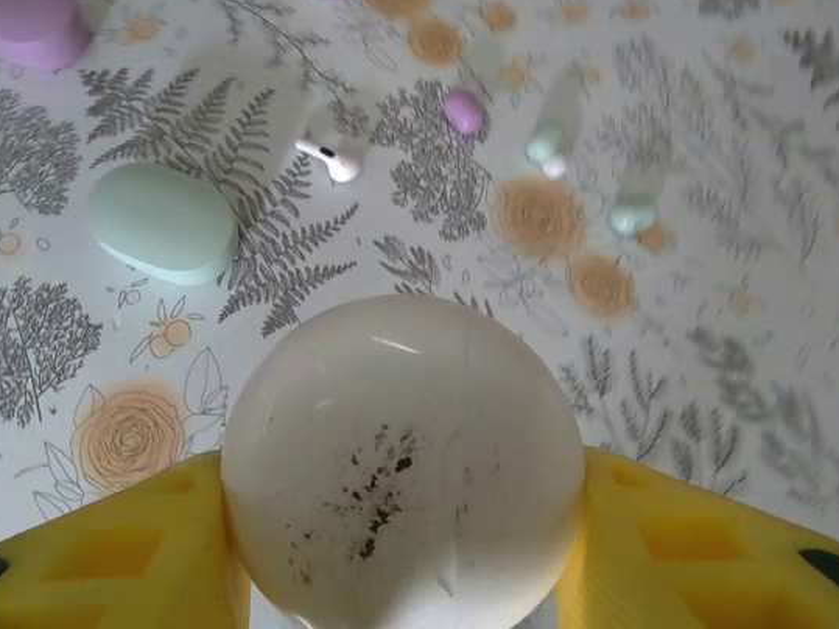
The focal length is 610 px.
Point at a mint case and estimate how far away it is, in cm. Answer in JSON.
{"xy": [162, 220], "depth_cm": 23.5}
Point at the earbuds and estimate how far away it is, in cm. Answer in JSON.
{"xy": [332, 161], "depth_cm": 26.6}
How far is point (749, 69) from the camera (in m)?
0.33
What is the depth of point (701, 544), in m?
0.07
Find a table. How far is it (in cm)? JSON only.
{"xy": [761, 69], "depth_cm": 32.7}
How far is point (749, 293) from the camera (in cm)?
27.7
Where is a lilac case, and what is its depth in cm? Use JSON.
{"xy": [14, 13], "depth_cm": 26.3}
